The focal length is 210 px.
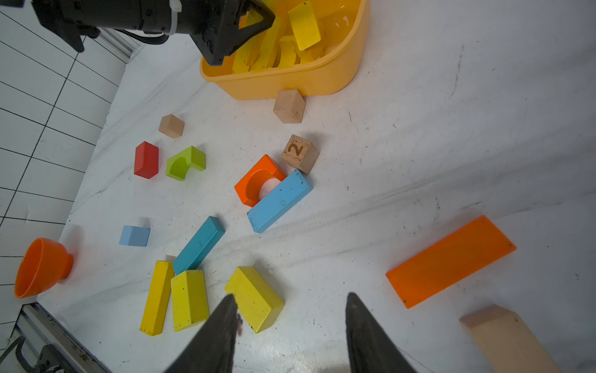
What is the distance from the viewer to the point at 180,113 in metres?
0.438

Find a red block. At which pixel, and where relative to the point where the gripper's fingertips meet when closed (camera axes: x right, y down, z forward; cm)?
(146, 160), offset (-27.5, -9.7, 30.7)

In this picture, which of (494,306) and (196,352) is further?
(494,306)

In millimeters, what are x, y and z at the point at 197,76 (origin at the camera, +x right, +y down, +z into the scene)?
(-195, -217, 445)

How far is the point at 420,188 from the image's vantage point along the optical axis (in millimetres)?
202

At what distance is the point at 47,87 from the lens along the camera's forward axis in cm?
54.3

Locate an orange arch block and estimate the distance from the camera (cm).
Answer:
(258, 181), 27.8 cm

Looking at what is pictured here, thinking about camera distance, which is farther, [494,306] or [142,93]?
[142,93]

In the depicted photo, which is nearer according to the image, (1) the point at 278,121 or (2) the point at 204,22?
(2) the point at 204,22

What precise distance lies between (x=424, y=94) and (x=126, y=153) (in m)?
0.602

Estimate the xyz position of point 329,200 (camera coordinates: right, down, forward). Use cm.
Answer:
(4.6, 1.5, 24.0)

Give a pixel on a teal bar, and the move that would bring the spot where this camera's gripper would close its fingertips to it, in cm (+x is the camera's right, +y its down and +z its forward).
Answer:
(197, 245), offset (-12.9, 2.8, 19.8)

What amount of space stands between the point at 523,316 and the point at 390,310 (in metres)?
0.089

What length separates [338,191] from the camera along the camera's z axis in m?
0.238

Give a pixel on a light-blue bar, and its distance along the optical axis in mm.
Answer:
(279, 201), 252 mm

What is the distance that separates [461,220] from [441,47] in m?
0.179

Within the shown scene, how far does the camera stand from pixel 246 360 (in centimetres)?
23.2

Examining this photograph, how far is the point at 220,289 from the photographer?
0.273 meters

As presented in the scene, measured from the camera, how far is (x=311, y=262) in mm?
230

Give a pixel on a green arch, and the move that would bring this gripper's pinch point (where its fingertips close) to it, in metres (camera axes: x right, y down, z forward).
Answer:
(186, 161), offset (-0.165, -0.086, 0.238)

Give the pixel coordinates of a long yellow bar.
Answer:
(156, 296)

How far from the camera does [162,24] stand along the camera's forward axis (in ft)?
0.643

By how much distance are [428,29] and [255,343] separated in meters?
0.388
